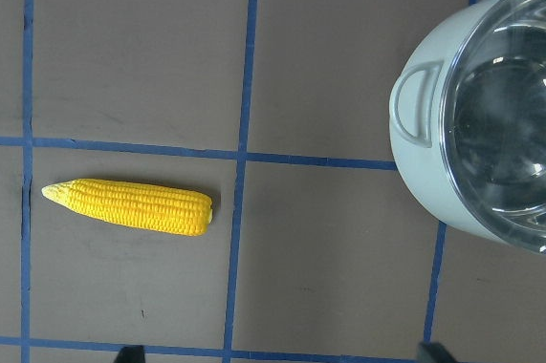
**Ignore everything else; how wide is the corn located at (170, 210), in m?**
About 0.046 m.

